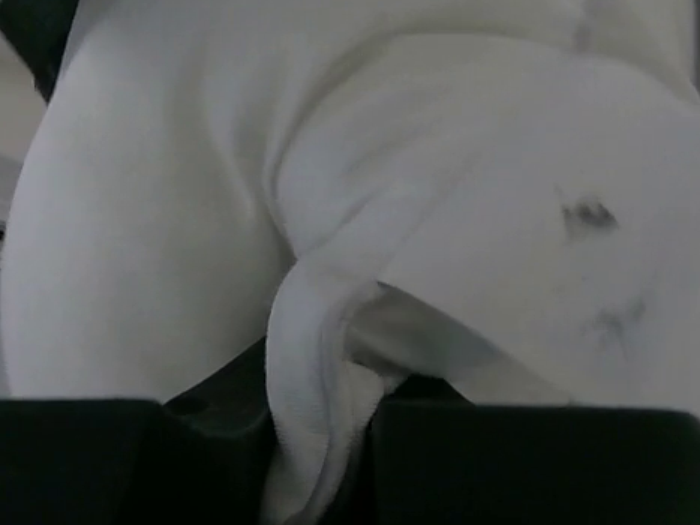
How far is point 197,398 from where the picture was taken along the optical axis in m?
0.079

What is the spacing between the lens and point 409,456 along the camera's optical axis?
0.033 m

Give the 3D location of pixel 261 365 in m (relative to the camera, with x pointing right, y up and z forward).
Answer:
(-0.014, -0.016, 0.092)

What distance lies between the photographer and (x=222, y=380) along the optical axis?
87mm

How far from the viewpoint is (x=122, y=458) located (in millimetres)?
33

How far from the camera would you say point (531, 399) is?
0.324 feet

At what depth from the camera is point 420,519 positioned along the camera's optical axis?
31mm

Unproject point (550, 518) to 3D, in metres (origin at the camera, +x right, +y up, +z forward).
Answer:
(0.010, -0.013, 0.030)

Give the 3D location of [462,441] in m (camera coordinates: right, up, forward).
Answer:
(0.006, -0.010, 0.033)

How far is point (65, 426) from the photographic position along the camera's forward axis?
34 mm

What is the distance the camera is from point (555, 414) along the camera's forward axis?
34 mm

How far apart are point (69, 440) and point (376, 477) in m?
0.017

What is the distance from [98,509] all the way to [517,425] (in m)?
0.023

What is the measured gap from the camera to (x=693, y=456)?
33 mm
